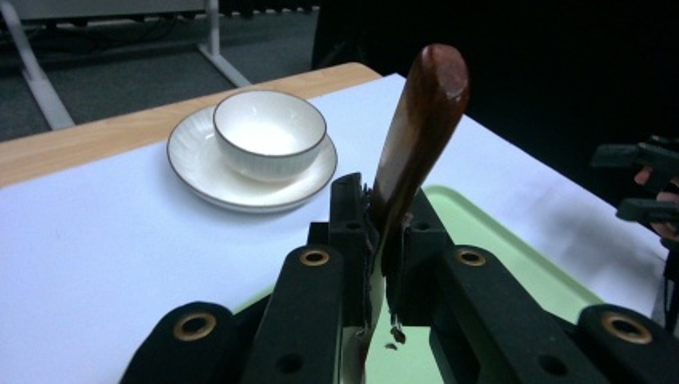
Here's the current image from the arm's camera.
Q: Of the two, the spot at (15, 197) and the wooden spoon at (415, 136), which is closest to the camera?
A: wooden spoon at (415, 136)
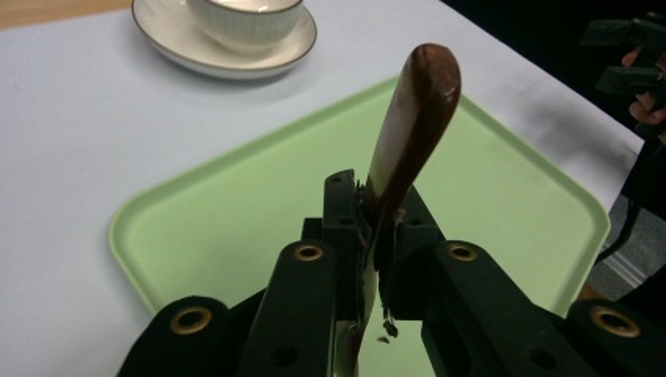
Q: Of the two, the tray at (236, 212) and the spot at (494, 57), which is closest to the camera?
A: tray at (236, 212)
